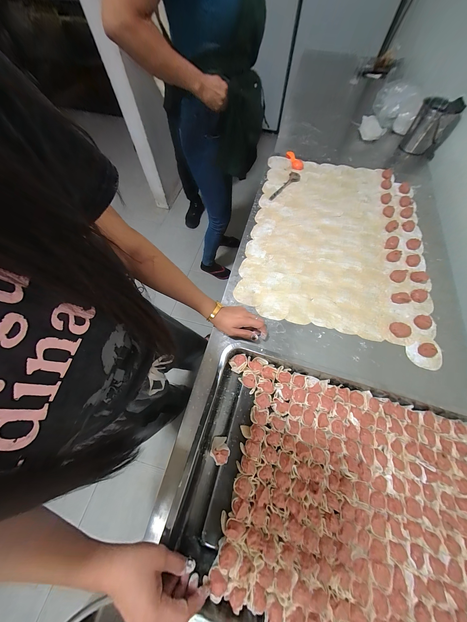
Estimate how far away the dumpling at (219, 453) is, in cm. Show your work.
Opposite edges: (223, 436), (217, 465)
Physical size across the view ≈ 5.5 cm
Size in the image = √((223 − 217)² + (465 − 436)²) = 30 px
Focal length ≈ 200 px
Depth = focal length × physical size ÷ size in the image = 200 × 5.5 ÷ 30 = 36.7 cm
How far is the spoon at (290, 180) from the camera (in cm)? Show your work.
Opposite edges: (269, 198), (300, 175)
Physical size across the view ≈ 13.6 cm
Size in the image = √((300 − 269)² + (198 − 175)²) = 39 px
Depth = focal length × physical size ÷ size in the image = 200 × 13.6 ÷ 39 = 69.7 cm
